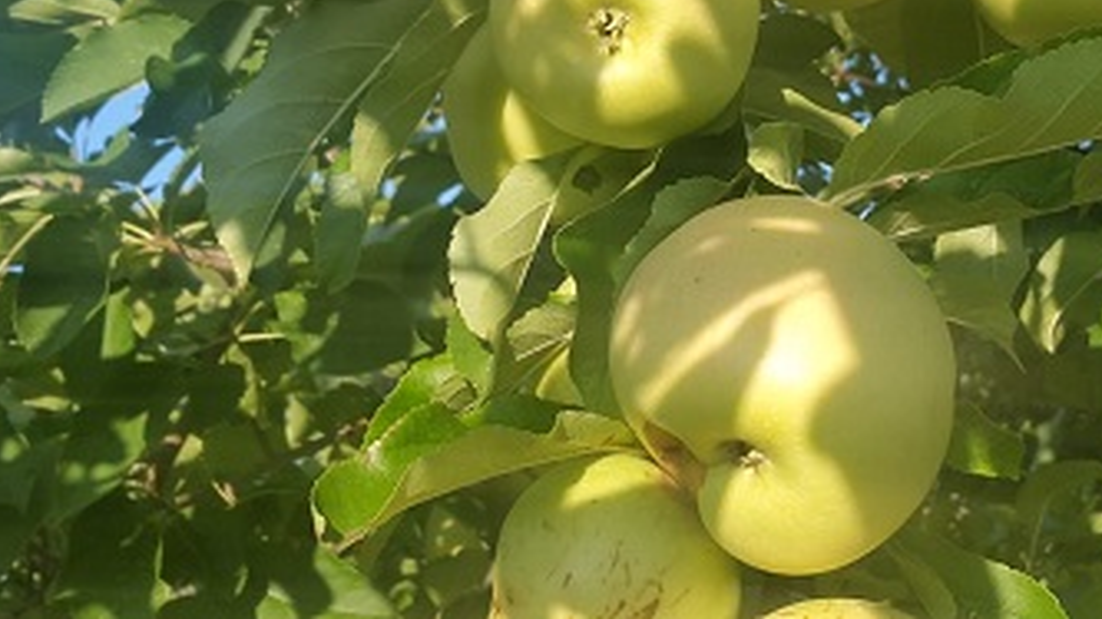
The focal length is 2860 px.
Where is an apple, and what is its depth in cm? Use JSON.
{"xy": [785, 379], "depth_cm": 55.3}
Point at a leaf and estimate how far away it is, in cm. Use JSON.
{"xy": [1063, 100], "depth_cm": 57.3}
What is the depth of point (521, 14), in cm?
60.0
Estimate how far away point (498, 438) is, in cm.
58.8
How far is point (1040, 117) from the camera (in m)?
0.579
